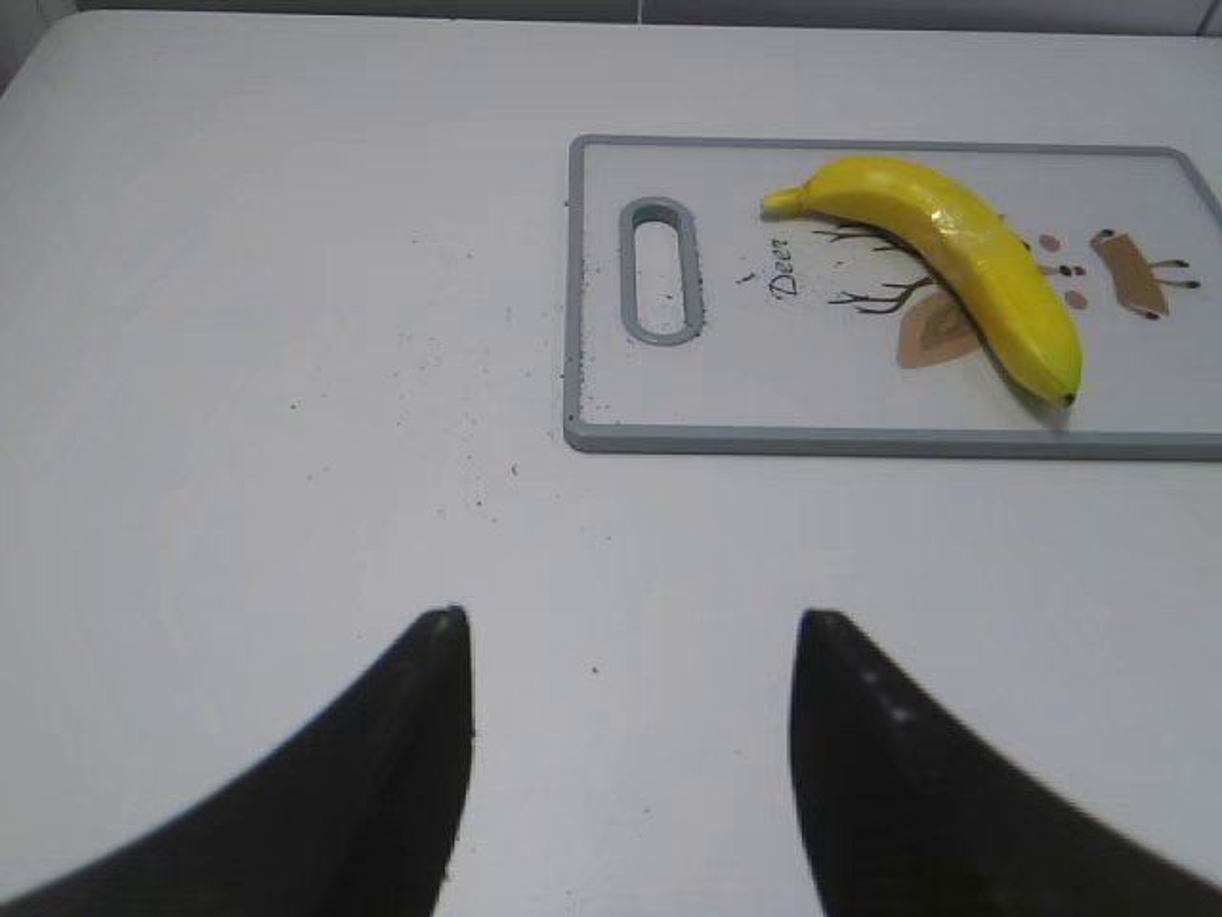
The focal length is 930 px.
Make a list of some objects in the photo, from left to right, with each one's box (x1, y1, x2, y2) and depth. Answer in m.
- gray cutting board: [565, 136, 1222, 458]; 0.454 m
- yellow banana: [762, 155, 1083, 405]; 0.445 m

